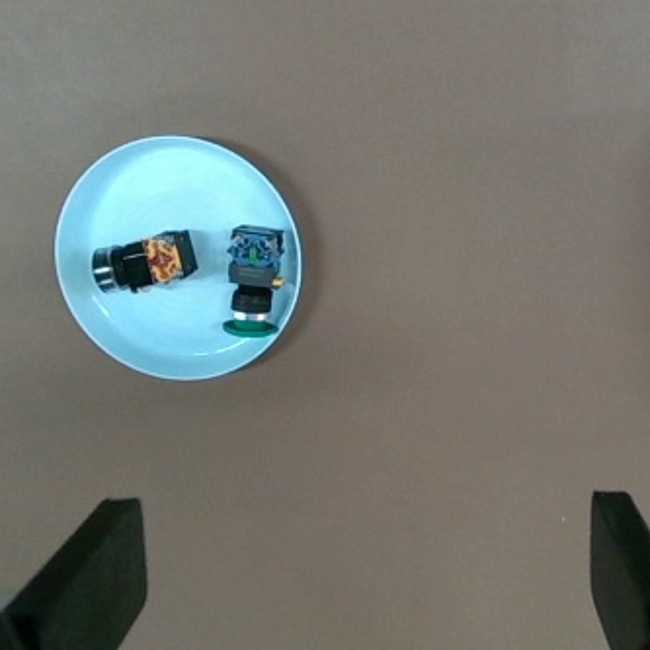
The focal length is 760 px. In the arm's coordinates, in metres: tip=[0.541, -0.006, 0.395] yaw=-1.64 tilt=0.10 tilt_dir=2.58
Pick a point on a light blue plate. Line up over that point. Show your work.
Light blue plate: at (161, 184)
Where the gripper would land: (433, 209)
Offset right in the image ~ -0.201 m
Offset up in the image ~ 0.023 m
Image right, in the arm's axes = (cos(yaw), sin(yaw)) = (cos(-1.64), sin(-1.64)) = (-0.069, -0.998)
Image up, in the arm's axes = (-sin(yaw), cos(yaw)) = (0.998, -0.069)
Move = offset right * image right + offset up * image up = -0.201 * (-0.069, -0.998) + 0.023 * (0.998, -0.069) = (0.037, 0.199) m
New position = tip + move = (0.541, -0.006) + (0.037, 0.199) = (0.578, 0.193) m
Length of the move = sqrt(0.037**2 + 0.199**2) = 0.202 m
Lined up to begin with (within 0.02 m)? 0.202 >= 0.02, so no
